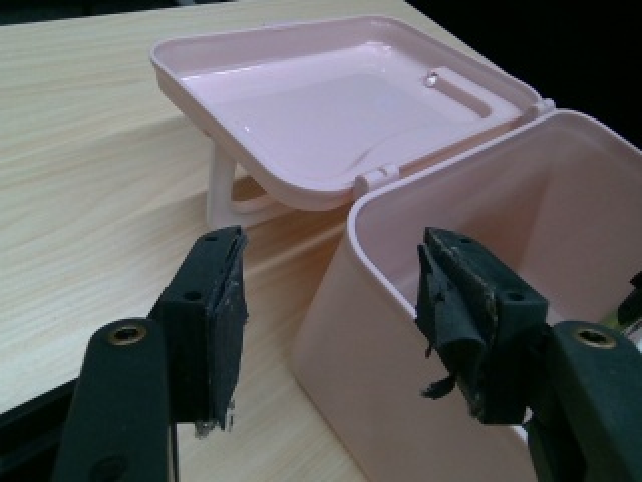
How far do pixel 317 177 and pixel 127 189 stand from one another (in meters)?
0.16

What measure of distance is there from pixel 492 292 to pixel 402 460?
0.469ft

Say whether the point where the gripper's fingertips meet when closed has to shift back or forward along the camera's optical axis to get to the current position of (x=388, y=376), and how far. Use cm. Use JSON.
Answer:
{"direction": "forward", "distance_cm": 6.2}

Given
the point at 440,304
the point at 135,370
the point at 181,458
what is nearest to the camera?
the point at 135,370

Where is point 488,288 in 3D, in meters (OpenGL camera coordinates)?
(0.031, -0.009, -0.082)

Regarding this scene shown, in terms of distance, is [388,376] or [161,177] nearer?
[388,376]

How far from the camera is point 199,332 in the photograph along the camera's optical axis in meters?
0.07

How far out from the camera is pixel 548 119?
0.27 m

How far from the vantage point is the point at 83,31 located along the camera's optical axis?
409 mm

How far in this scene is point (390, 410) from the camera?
0.606 feet

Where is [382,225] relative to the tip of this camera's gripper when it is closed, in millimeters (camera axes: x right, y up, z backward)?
(26, 15, -97)

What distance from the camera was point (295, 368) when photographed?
0.25 m

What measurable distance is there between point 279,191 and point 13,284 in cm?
17.5

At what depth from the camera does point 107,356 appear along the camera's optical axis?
63 mm

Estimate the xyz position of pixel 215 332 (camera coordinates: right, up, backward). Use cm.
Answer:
(-1.8, -1.6, -7.3)

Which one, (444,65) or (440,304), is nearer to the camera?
(440,304)

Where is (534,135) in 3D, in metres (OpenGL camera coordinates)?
(0.127, 0.063, -0.267)

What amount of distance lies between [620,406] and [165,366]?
62 mm

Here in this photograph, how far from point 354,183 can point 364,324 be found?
5.9 cm

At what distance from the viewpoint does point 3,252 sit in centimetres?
25.1

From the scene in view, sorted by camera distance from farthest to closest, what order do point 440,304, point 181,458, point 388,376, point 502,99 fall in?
point 502,99, point 181,458, point 388,376, point 440,304

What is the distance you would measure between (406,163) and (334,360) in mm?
99

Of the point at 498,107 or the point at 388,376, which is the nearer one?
the point at 388,376

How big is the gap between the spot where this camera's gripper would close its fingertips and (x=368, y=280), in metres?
0.05

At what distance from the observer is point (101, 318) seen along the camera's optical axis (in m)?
0.24

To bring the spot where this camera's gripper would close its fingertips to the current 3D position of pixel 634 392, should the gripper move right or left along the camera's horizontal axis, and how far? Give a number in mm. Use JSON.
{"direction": "right", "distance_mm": 39}

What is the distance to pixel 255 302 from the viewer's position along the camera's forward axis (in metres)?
0.28
